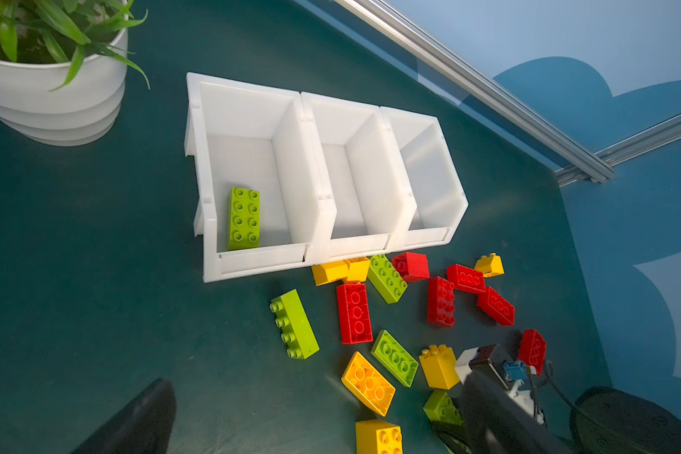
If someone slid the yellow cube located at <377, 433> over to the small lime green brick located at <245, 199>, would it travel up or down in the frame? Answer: Up
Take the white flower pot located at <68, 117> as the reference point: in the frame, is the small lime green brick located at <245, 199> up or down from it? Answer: Down
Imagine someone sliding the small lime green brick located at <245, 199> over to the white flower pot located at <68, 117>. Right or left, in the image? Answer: Left
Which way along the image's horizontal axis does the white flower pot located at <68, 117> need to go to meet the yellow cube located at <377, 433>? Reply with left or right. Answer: Right
